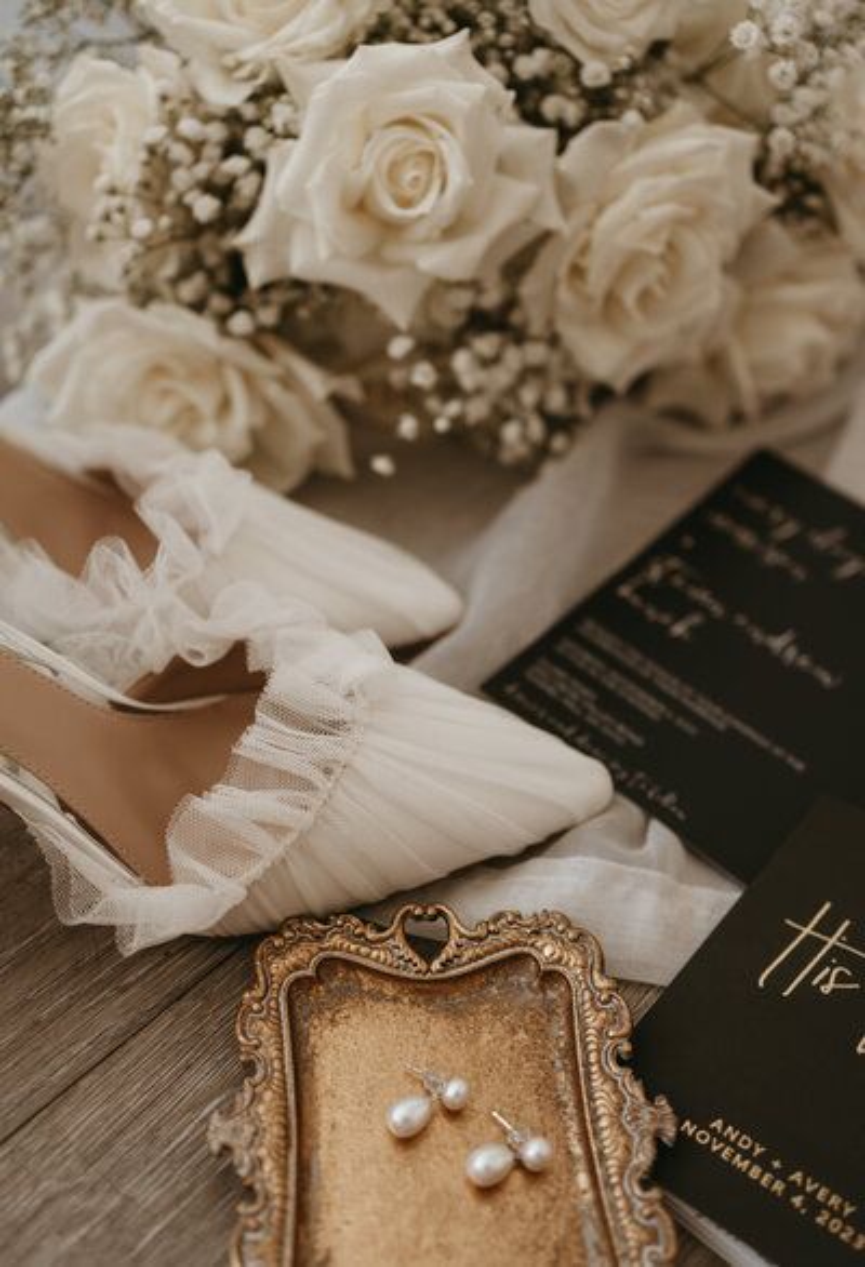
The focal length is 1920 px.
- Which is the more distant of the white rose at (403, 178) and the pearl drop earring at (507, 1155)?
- the white rose
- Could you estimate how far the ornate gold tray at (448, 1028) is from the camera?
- 49 centimeters
